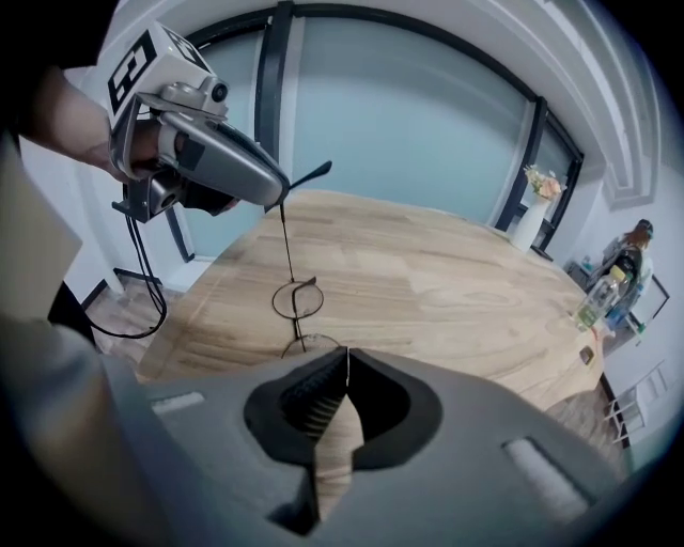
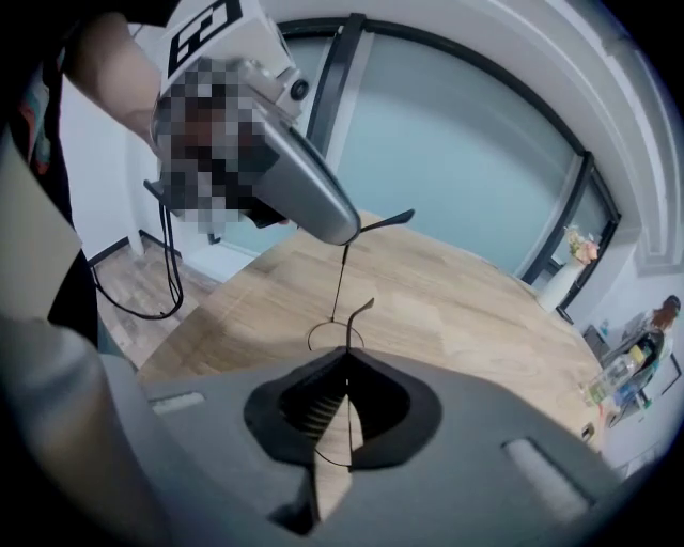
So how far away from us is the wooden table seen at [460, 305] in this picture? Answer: 26.7 centimeters
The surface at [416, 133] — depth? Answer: 68.4 centimeters
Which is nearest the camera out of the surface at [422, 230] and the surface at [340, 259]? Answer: The surface at [340, 259]
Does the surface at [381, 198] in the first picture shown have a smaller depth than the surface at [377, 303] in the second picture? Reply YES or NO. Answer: NO
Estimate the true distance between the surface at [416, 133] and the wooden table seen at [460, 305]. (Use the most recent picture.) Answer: 93.8 centimeters
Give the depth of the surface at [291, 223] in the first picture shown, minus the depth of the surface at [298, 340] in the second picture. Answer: 18.0 centimeters
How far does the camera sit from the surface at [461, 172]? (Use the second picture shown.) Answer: 73.2 centimeters
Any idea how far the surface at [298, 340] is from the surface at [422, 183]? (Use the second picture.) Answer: 102.1 centimeters
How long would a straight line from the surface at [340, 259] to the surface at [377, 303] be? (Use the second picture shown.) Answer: 11.1 centimeters
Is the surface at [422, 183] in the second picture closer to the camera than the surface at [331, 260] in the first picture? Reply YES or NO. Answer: NO
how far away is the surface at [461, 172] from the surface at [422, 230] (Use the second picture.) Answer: 42.5 centimeters
